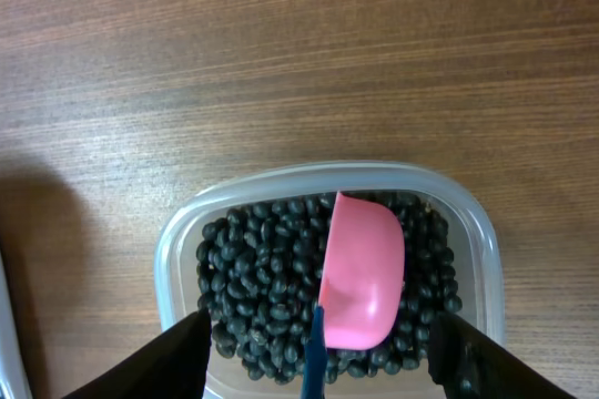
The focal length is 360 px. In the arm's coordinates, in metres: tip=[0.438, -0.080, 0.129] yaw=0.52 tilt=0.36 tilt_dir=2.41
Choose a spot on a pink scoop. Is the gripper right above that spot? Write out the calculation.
Pink scoop: pixel (363, 275)
Going straight down, the gripper lands at: (341, 271)
Offset right in the picture ≈ 0.008 m
Offset up in the picture ≈ -0.001 m
Picture right, in the arm's axes = (cos(yaw), sin(yaw)) = (cos(0.52), sin(0.52)) = (0.868, 0.497)
Picture up, in the arm's axes = (-sin(yaw), cos(yaw)) = (-0.497, 0.868)
Move = offset right × picture right + offset up × picture up = 0.008 × (0.868, 0.497) + (-0.001) × (-0.497, 0.868) = (0.007, 0.003) m
New position = tip + move = (0.438, -0.080) + (0.007, 0.003) = (0.445, -0.077) m
Distance to move = √(0.007² + 0.003²) = 0.008 m
Lined up (within 0.02 m)? 0.008 < 0.02, so yes
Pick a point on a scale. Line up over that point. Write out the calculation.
Scale: pixel (0, 377)
Going straight down, the gripper lands at: (341, 271)
Offset right in the picture ≈ -0.255 m
Offset up in the picture ≈ -0.111 m
Picture right, in the arm's axes = (cos(yaw), sin(yaw)) = (cos(0.52), sin(0.52)) = (0.868, 0.497)
Picture up, in the arm's axes = (-sin(yaw), cos(yaw)) = (-0.497, 0.868)
Move = offset right × picture right + offset up × picture up = -0.255 × (0.868, 0.497) + (-0.111) × (-0.497, 0.868) = (-0.166, -0.223) m
New position = tip + move = (0.438, -0.080) + (-0.166, -0.223) = (0.272, -0.303) m
Distance to move = √((-0.166)² + (-0.223)²) = 0.278 m
Lined up to begin with (within 0.02 m)? 0.278 ≥ 0.02, so no
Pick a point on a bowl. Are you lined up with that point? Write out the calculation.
Bowl: pixel (308, 178)
Going straight down, the gripper lands at: (341, 271)
Offset right in the picture ≈ -0.017 m
Offset up in the picture ≈ 0.039 m
Picture right, in the arm's axes = (cos(yaw), sin(yaw)) = (cos(0.52), sin(0.52)) = (0.868, 0.497)
Picture up, in the arm's axes = (-sin(yaw), cos(yaw)) = (-0.497, 0.868)
Move = offset right × picture right + offset up × picture up = -0.017 × (0.868, 0.497) + 0.039 × (-0.497, 0.868) = (-0.034, 0.025) m
New position = tip + move = (0.438, -0.080) + (-0.034, 0.025) = (0.404, -0.055) m
Distance to move = √((-0.034)² + 0.025²) = 0.042 m
Lined up (within 0.02 m)? 0.042 ≥ 0.02, so no
